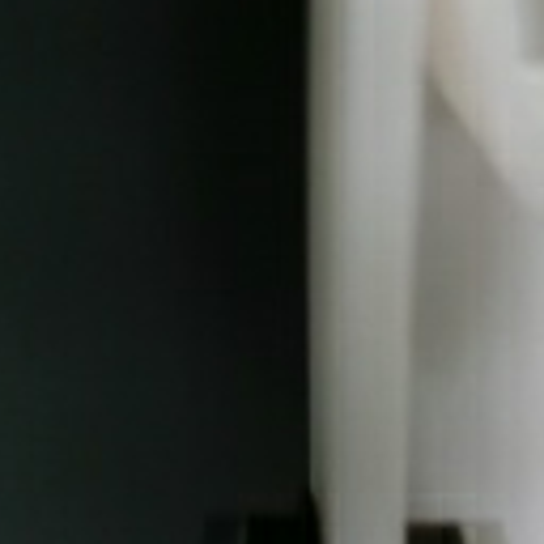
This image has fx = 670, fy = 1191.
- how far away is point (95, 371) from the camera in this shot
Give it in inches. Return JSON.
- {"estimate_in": 4.5}
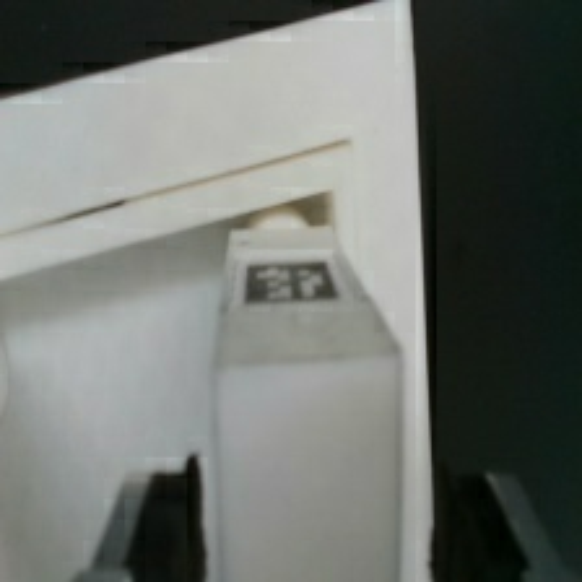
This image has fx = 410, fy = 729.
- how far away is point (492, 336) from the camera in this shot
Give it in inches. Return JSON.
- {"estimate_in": 6.7}
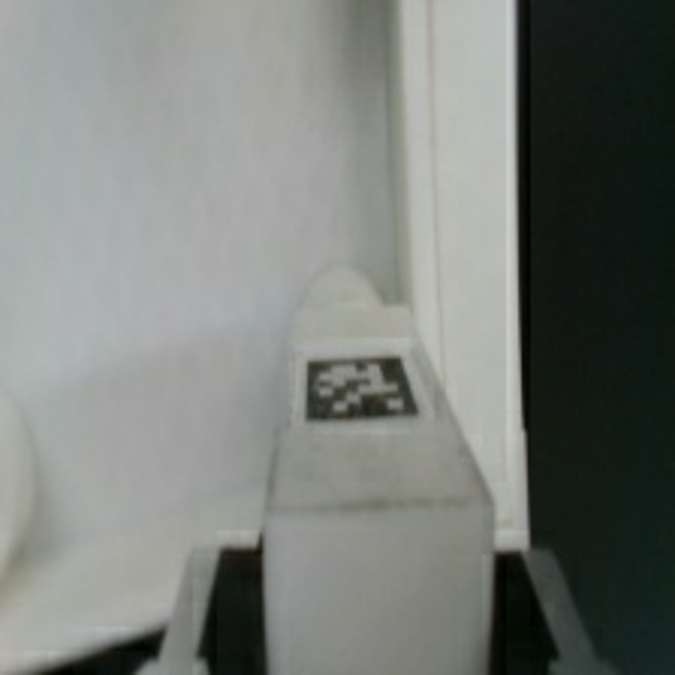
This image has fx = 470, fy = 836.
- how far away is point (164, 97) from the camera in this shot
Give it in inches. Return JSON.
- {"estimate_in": 5.4}
